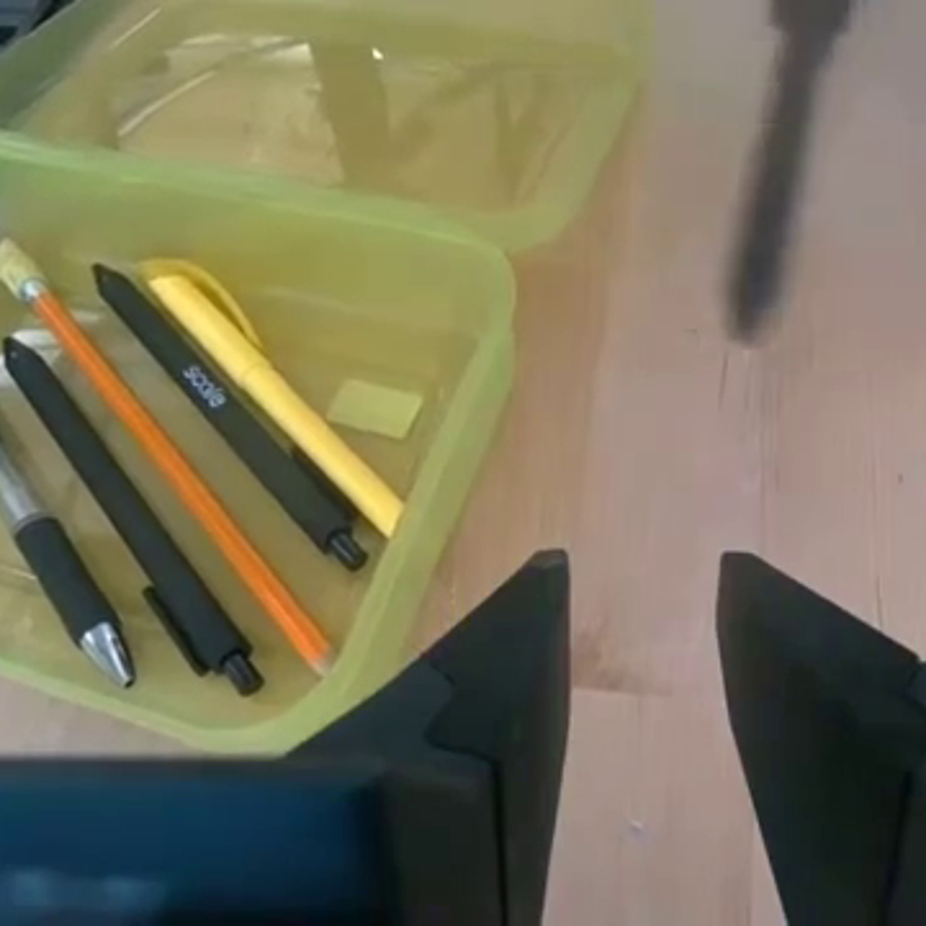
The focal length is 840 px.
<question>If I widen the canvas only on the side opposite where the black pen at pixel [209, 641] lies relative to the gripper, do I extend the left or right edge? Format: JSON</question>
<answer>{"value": "right"}</answer>
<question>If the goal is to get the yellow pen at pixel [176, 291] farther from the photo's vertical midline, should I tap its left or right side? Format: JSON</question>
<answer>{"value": "right"}</answer>
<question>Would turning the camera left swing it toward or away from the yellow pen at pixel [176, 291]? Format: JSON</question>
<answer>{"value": "toward"}</answer>
